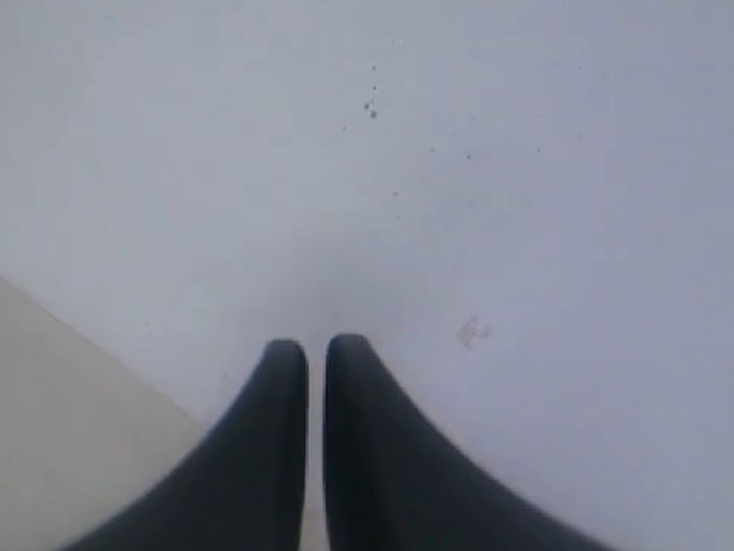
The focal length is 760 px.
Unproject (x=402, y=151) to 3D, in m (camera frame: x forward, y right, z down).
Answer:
(0.648, 0.030, -0.106)

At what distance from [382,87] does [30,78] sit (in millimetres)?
287

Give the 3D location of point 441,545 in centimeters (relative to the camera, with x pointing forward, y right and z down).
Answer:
(6.4, 0.6, 2.1)

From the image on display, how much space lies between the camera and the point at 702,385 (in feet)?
2.459

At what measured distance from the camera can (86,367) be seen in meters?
0.646

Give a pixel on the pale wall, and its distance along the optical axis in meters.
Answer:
(472, 118), 0.644 meters

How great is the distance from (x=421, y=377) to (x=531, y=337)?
0.107m

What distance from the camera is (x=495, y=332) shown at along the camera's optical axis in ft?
2.327

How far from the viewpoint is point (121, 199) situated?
636 mm

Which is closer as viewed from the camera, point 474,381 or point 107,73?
point 107,73

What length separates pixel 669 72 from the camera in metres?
0.644

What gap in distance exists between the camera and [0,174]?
0.620 metres

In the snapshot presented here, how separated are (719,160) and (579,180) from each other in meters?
0.118

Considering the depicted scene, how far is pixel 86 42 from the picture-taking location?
0.592 m

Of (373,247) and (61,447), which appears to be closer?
(61,447)

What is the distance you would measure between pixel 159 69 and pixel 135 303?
0.206m

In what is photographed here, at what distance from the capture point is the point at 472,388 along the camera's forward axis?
0.723 m
